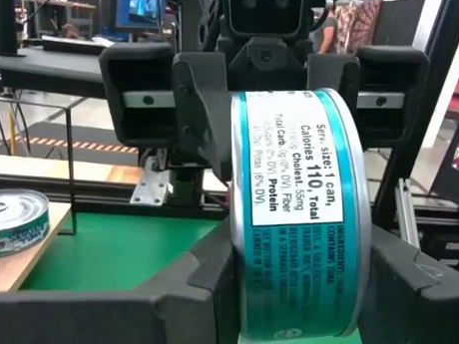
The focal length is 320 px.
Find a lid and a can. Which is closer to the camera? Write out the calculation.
Lid: at (0, 209), depth ≈ 34.5 cm
Can: at (299, 198), depth ≈ 7.8 cm
Comparison: 7.8 < 34.5
Closer to the camera: can
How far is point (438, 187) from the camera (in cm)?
268.9
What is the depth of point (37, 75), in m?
0.735
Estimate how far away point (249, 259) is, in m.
0.077
